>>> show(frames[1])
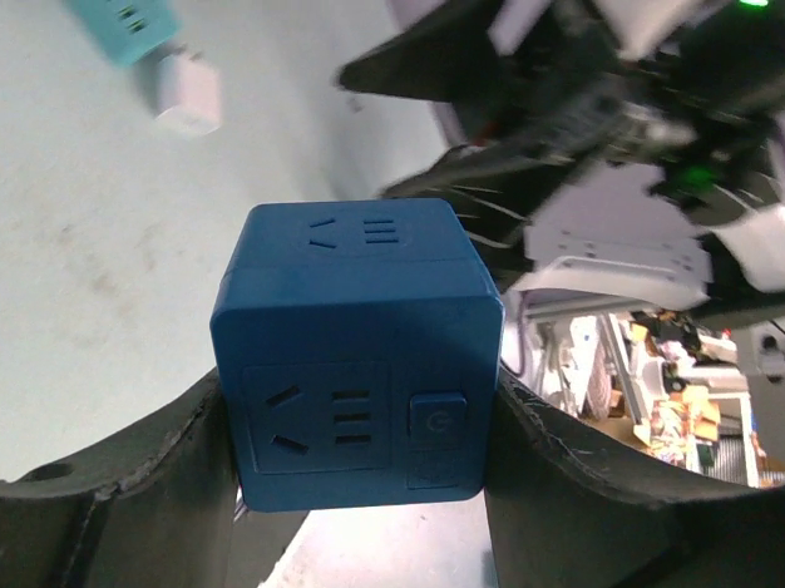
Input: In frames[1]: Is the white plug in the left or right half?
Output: left
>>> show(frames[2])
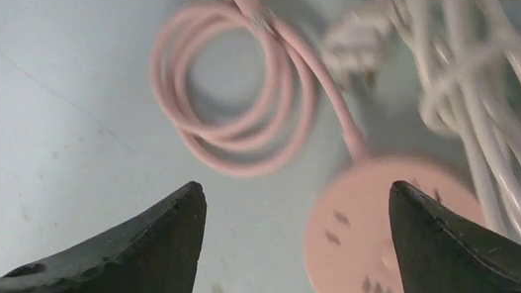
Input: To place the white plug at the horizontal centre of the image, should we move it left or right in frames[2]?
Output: left
